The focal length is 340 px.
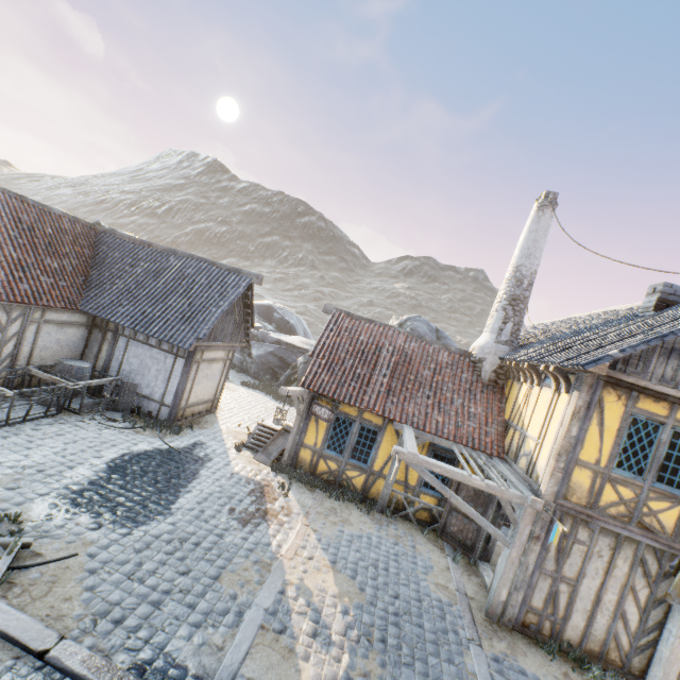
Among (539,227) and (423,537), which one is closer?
(423,537)

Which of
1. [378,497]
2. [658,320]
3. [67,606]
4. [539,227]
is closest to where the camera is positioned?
[67,606]

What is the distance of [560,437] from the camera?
7.52 metres

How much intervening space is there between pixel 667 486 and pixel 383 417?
675 centimetres

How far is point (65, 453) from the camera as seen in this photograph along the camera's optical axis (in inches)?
335

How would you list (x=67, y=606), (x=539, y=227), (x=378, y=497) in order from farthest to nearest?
1. (x=539, y=227)
2. (x=378, y=497)
3. (x=67, y=606)

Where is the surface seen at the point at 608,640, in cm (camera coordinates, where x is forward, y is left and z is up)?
(716, -565, -632)

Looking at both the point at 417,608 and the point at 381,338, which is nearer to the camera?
the point at 417,608

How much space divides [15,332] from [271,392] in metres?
12.5

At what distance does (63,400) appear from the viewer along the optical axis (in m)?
11.0

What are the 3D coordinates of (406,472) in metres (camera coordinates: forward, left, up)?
(10.88, -2.12, -4.23)

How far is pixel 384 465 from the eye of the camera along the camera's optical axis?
36.1 feet

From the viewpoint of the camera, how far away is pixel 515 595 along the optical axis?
24.5ft

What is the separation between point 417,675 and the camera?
5.68 m

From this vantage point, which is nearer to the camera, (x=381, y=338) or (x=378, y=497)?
(x=378, y=497)

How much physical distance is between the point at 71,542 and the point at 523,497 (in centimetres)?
893

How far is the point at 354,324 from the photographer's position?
516 inches

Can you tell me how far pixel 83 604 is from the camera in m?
5.07

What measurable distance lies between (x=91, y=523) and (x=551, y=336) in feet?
44.3

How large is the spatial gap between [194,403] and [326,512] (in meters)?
6.57

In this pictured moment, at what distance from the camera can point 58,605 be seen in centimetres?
494

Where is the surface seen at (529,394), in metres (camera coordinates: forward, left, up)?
(9.79, -5.46, -1.58)

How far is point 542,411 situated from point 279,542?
7.23 m
